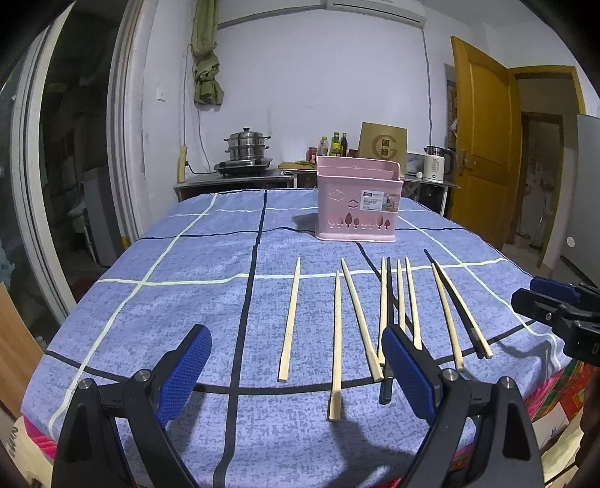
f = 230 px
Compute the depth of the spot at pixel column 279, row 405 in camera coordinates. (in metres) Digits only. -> 0.139
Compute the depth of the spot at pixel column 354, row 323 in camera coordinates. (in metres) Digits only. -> 0.214
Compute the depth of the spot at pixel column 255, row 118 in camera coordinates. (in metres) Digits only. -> 1.482
